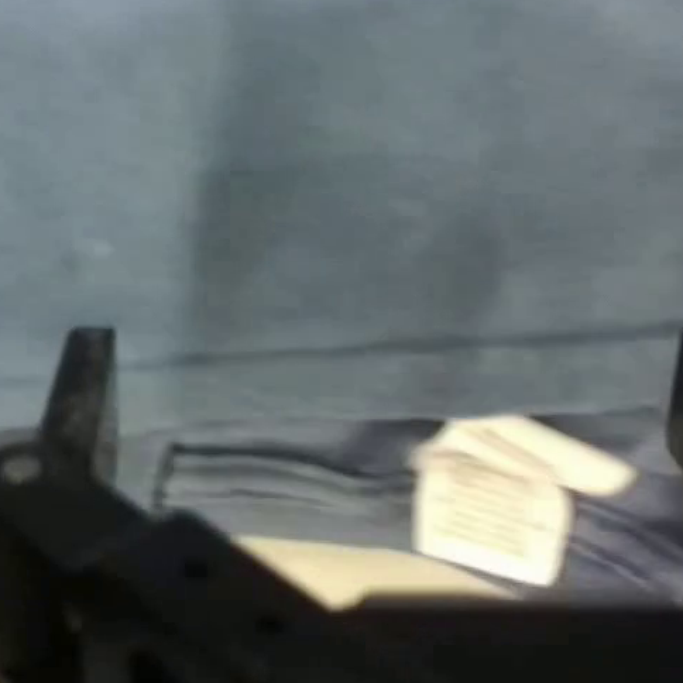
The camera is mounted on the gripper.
What's the depth of the white tag in this frame? (Unit: centimetres)
approx. 21.3 cm
Do you know how wide the white tag is? (Unit: centimetres)
approx. 3.2 cm
